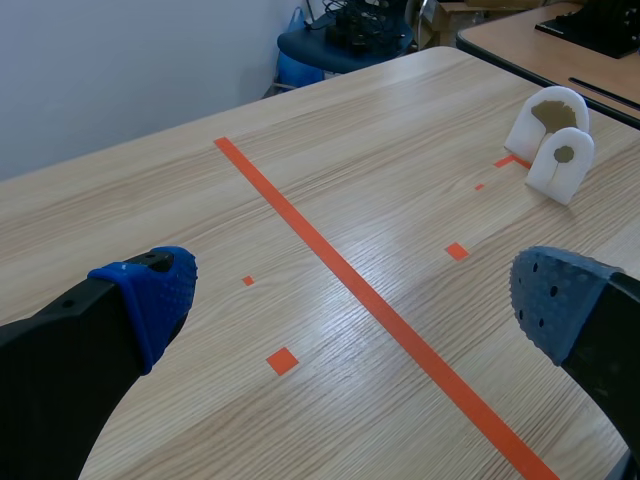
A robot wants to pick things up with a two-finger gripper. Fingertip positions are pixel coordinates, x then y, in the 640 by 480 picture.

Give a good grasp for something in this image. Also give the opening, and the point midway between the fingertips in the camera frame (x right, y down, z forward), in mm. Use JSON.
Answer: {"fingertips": [[534, 135], [599, 177]], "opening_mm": 88, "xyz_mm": [274, -105, 443]}

